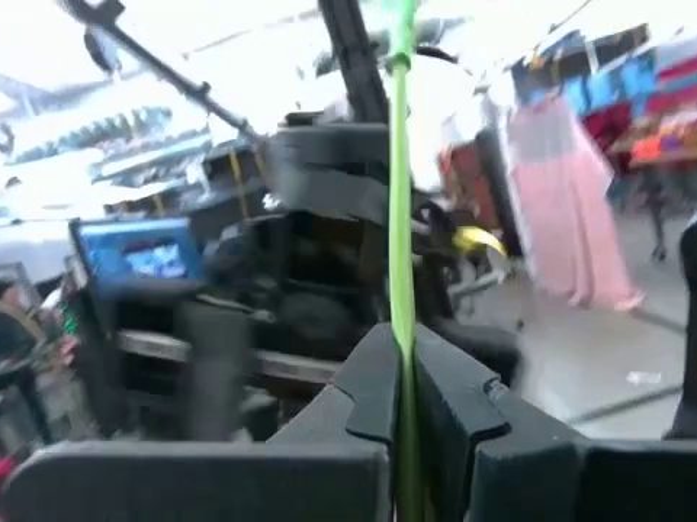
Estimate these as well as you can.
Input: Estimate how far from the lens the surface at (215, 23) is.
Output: It's about 149.9 inches away.
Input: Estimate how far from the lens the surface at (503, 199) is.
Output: It's about 185.9 inches away.
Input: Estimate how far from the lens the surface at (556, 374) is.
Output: It's about 115.1 inches away.
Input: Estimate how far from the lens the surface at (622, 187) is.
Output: It's about 197.3 inches away.
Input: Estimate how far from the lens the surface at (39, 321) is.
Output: It's about 176.5 inches away.
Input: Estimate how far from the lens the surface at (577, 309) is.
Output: It's about 154.1 inches away.
